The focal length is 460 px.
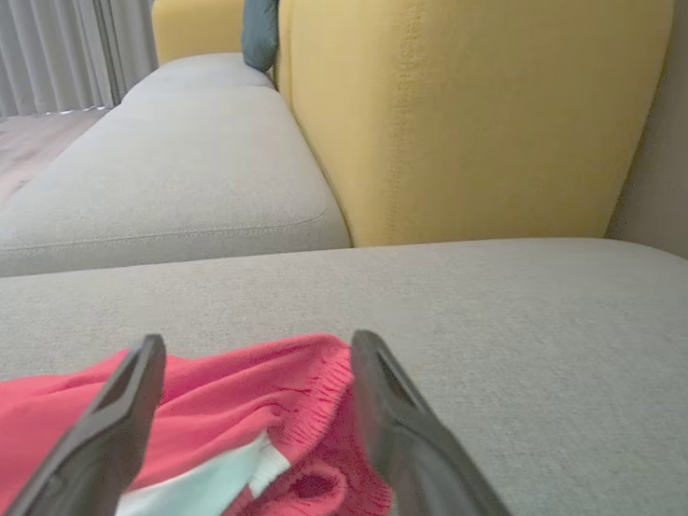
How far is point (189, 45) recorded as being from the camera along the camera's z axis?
2624mm

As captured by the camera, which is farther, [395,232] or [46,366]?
[395,232]

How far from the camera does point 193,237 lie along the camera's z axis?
0.605m

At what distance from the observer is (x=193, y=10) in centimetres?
255.3

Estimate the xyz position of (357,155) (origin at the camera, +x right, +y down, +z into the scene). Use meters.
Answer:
(0.014, -0.138, 0.660)

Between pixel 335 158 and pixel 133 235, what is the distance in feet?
1.163

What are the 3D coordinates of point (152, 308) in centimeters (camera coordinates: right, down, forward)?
(-15.6, 4.0, 35.4)

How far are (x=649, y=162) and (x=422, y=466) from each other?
65.1cm

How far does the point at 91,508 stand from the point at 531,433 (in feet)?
0.831

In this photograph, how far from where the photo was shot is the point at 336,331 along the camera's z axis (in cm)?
33.2

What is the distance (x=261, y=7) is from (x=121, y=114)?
0.757m

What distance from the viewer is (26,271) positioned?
0.559m

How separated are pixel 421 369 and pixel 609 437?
0.103m

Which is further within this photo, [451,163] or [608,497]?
[451,163]

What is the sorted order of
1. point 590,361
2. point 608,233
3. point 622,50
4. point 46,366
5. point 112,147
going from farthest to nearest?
point 112,147, point 608,233, point 622,50, point 590,361, point 46,366

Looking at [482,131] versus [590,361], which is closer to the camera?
[590,361]

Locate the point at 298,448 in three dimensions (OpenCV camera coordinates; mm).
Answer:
(-17, 75, 175)

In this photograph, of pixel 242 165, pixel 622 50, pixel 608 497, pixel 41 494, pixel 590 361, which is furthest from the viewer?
pixel 242 165

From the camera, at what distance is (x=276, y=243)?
24.74 inches

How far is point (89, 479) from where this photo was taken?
0.063 meters

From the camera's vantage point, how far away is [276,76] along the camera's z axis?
1838 millimetres

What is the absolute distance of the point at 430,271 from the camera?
1.415ft

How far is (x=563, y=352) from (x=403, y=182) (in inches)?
12.11
